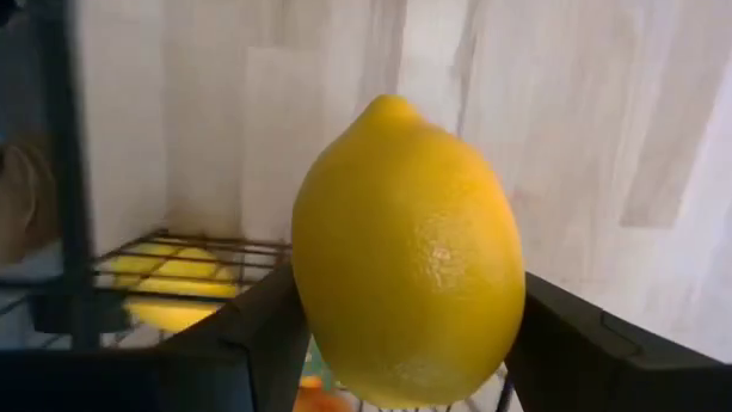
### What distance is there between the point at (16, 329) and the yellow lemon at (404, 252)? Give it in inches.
They're about 11.7 inches apart.

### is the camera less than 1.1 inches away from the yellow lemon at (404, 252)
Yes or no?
no

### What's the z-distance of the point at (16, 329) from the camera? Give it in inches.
Estimated at 9.6 inches.

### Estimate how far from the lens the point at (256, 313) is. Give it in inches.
Roughly 2.8 inches.

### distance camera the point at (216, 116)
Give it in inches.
About 9.3 inches.

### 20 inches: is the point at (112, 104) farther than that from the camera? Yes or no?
no

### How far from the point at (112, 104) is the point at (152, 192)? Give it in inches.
That's roughly 2.2 inches.

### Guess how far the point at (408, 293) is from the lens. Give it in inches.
Somewhere near 2.7 inches.

